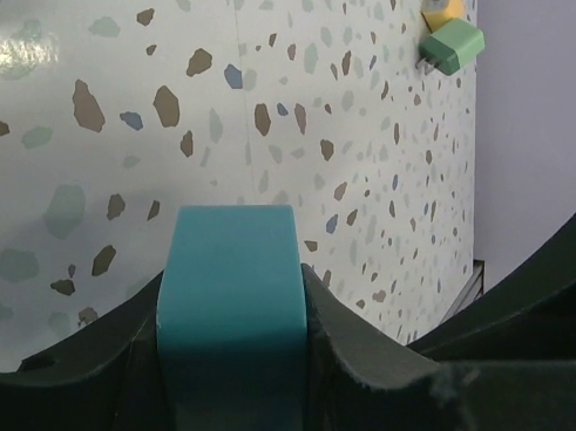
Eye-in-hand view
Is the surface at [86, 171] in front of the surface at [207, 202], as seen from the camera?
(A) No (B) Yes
(B) Yes

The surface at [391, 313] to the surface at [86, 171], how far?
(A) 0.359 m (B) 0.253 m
(A) 0.359 m

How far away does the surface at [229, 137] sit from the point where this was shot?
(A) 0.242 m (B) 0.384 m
(A) 0.242 m

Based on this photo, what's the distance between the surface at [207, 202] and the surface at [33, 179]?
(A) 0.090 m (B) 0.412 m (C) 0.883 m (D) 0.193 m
(A) 0.090 m

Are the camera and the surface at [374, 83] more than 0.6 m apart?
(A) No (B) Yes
(A) No

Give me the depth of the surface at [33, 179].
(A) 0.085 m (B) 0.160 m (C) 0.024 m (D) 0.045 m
(B) 0.160 m

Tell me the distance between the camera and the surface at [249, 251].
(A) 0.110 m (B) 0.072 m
(A) 0.110 m

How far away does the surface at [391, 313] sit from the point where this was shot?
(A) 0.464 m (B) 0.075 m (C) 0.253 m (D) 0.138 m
(A) 0.464 m

